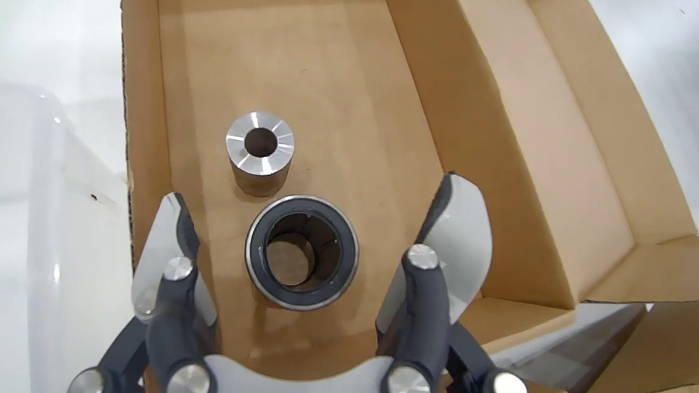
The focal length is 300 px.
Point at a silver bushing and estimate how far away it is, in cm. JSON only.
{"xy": [260, 162], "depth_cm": 15.7}
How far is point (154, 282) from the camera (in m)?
0.091
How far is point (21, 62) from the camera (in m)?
0.210
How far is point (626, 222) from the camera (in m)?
0.254
